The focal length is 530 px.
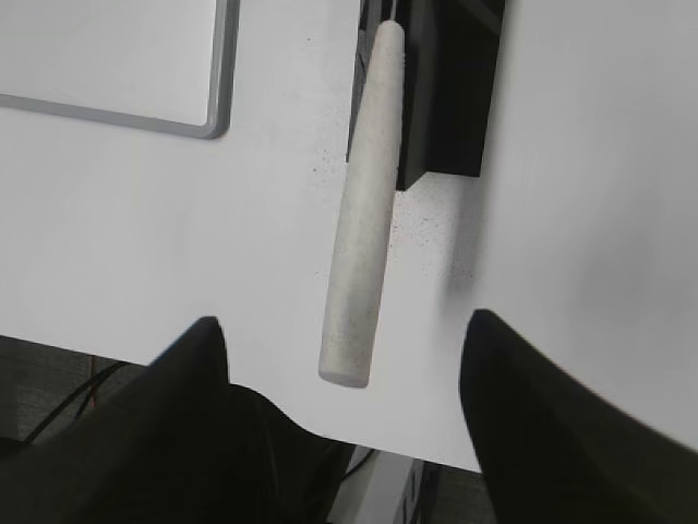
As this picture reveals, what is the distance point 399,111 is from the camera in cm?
18.3

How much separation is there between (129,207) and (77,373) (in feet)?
3.826

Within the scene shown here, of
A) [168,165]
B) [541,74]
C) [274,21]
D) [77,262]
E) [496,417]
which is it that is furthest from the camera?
[77,262]

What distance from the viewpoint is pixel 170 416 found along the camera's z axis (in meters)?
0.087

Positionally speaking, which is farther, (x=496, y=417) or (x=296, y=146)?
(x=296, y=146)

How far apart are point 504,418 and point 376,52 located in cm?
12.5

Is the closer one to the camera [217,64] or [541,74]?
[541,74]

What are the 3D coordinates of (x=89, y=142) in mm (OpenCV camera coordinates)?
(-175, -67, 362)

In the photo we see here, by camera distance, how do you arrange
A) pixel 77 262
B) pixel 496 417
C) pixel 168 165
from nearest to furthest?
pixel 496 417 < pixel 168 165 < pixel 77 262

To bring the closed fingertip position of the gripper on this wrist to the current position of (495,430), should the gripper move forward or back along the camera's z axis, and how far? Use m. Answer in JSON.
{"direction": "back", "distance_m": 0.022}

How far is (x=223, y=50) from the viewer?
0.324 metres

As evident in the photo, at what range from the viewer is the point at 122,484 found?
0.224 feet

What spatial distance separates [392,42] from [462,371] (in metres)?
0.111

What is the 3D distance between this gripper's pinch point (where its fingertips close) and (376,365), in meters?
0.234

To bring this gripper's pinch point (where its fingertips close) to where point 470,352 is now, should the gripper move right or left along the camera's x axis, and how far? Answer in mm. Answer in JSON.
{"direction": "right", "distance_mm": 26}

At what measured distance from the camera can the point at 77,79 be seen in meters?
0.351

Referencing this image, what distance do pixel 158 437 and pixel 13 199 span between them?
1.235ft

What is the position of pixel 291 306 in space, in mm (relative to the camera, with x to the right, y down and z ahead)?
(-39, 42, 353)

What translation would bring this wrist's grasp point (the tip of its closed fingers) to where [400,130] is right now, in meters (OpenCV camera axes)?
(0.019, -0.064, 0.065)

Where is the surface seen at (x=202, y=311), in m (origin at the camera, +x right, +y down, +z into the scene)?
(-0.102, 0.048, 0.369)

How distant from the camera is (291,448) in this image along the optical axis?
0.399 metres

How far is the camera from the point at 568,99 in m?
0.290

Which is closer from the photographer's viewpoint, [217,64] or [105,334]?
[217,64]

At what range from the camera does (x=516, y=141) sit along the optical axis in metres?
0.300

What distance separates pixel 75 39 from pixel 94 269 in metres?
0.153

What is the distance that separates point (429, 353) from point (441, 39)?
185mm

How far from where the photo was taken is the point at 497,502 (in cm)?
10.0
